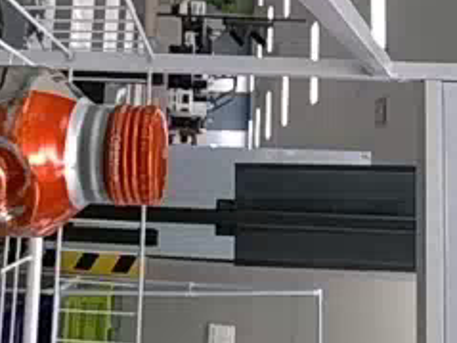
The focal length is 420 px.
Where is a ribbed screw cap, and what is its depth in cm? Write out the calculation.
Location: (138, 156)
Endpoints: (136, 106), (136, 204)
Size in pixels = 204 − 106 = 98 px
True size ≈ 3.5 cm
Depth = focal length × true size ÷ size in pixels = 420 × 3.5 ÷ 98 = 15.0 cm
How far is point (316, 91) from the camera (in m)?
5.59
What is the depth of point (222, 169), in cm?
188.4
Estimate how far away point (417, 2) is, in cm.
318.7
